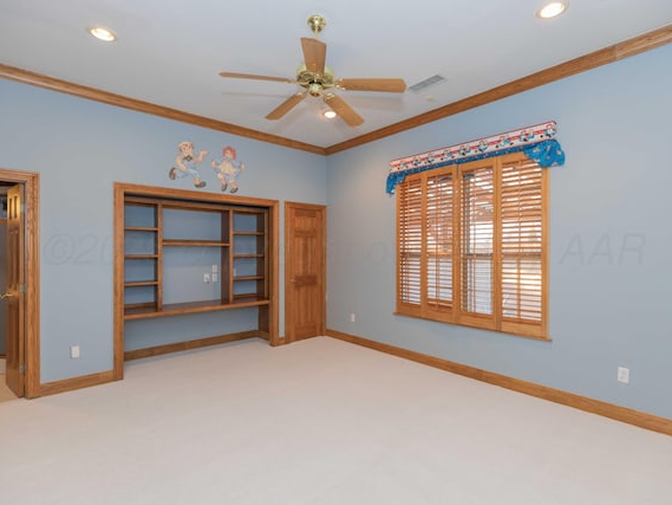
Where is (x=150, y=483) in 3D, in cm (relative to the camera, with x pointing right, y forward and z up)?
(-112, 223, -139)

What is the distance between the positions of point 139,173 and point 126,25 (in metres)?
1.80

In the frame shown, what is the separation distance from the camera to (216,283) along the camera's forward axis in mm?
5510

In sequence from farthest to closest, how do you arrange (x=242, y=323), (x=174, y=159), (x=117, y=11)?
(x=242, y=323) > (x=174, y=159) > (x=117, y=11)

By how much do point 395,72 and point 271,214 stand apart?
2766 millimetres

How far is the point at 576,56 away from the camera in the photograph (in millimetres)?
3097

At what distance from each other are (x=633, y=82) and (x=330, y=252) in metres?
4.15

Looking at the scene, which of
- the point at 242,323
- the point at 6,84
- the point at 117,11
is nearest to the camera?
the point at 117,11

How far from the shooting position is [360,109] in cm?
431

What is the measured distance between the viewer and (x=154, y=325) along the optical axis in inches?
196

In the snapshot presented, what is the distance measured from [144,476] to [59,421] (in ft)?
4.30

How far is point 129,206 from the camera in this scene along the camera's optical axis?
4731 mm

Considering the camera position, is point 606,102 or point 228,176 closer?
point 606,102

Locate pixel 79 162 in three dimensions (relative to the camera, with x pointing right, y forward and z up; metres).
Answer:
(-2.66, 3.83, 0.93)

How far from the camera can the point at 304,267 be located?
5.75 meters

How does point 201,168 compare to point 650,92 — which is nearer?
point 650,92

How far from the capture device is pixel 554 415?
306cm

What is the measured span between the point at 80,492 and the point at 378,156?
4.54m

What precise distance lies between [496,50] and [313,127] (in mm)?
2475

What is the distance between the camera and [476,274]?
3.92m

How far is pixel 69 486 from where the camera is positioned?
2.21 m

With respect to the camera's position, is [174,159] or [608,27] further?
[174,159]

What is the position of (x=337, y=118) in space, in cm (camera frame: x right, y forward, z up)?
(2, 458, 168)
